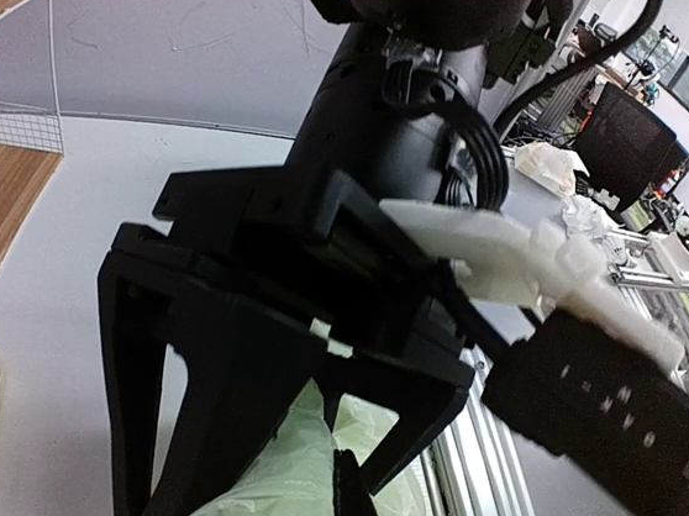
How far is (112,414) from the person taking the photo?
89mm

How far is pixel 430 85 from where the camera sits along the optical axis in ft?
0.390

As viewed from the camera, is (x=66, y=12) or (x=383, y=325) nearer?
(x=383, y=325)

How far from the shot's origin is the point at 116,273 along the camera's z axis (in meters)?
0.088

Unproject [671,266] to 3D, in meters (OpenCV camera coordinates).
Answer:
(0.779, 0.021, 0.796)

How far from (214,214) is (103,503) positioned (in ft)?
1.069

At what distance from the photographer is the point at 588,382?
0.210 feet

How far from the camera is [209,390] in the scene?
0.217 feet

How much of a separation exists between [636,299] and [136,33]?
39.60 inches

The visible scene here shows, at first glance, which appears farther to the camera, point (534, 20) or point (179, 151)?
point (179, 151)

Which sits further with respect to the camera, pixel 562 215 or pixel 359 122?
pixel 562 215

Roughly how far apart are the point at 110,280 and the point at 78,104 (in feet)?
2.150

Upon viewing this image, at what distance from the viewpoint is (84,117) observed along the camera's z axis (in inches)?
21.33

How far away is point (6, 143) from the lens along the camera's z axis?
1.470 feet

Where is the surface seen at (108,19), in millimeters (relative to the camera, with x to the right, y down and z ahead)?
(-337, -344, 470)

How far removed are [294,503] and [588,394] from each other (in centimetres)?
5.7

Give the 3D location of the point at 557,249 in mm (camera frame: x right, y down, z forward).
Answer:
(39, -1, 71)

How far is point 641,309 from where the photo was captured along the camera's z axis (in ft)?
2.286

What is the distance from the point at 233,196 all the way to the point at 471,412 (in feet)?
1.392

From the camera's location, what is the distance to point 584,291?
6.8cm

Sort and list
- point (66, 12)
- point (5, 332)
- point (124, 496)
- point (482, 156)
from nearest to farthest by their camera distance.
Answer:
point (124, 496) → point (482, 156) → point (5, 332) → point (66, 12)

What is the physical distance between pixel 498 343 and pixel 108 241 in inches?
18.11

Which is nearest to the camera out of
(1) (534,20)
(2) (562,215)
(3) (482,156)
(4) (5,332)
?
(3) (482,156)
